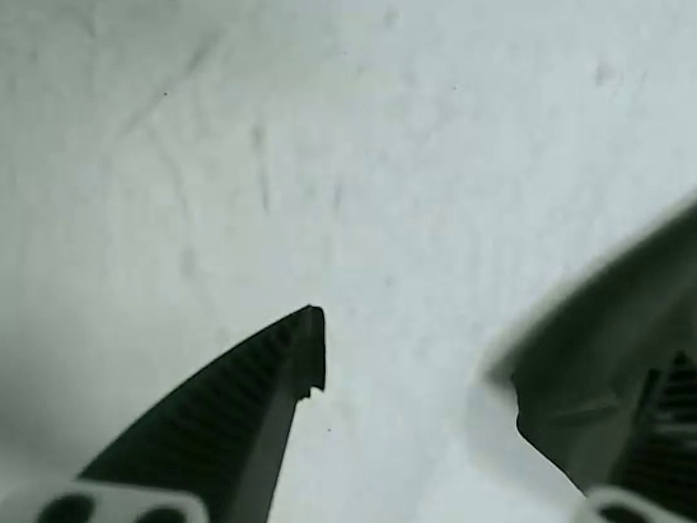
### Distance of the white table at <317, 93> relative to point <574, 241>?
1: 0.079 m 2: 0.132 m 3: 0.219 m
2

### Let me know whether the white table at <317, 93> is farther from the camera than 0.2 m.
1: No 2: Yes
2

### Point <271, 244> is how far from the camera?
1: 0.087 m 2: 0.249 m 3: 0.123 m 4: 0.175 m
2

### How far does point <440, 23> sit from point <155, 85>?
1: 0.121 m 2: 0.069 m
1

